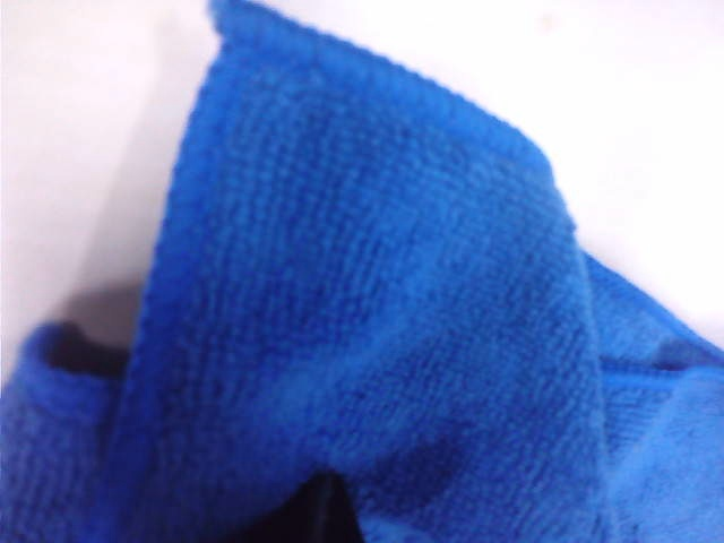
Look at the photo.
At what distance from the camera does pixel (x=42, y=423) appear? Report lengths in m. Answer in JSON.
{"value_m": 0.07}
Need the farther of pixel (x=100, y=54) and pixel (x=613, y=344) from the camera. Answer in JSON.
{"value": "pixel (x=613, y=344)"}
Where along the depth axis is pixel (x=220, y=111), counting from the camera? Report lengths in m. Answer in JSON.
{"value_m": 0.07}
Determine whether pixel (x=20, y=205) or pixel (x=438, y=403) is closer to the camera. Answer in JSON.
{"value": "pixel (x=20, y=205)"}
